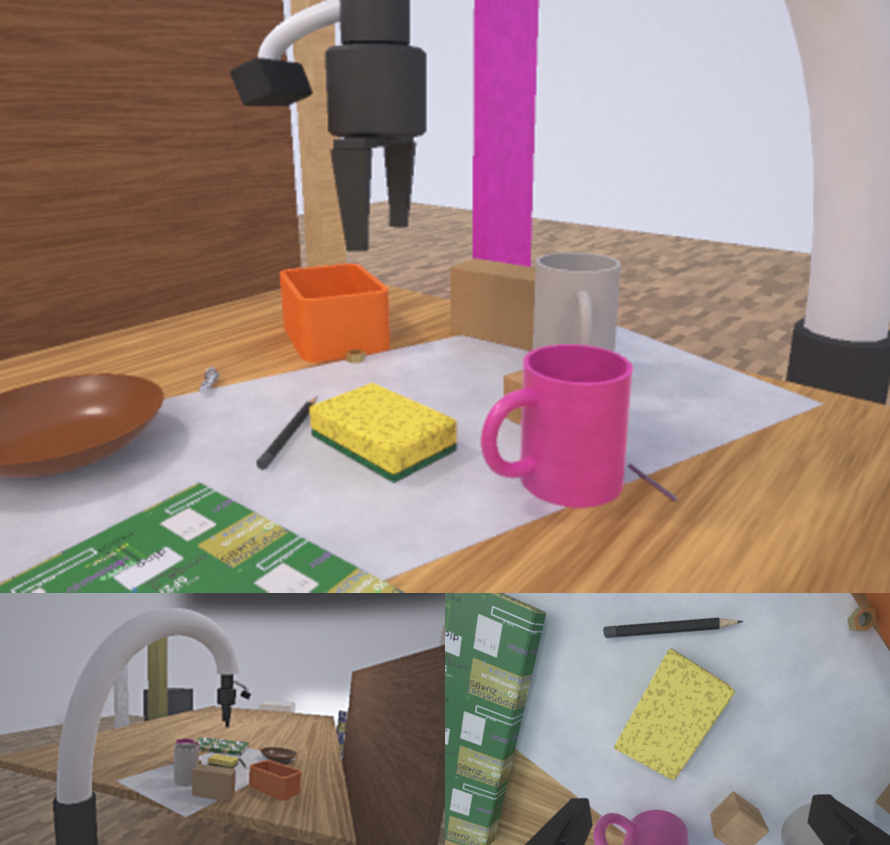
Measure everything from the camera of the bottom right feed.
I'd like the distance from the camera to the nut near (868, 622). About 0.216 metres.
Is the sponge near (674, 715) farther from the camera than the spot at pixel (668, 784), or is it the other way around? The spot at pixel (668, 784).
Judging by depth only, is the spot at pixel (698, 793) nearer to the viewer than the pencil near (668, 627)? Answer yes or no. No.
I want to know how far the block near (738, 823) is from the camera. About 0.235 metres.
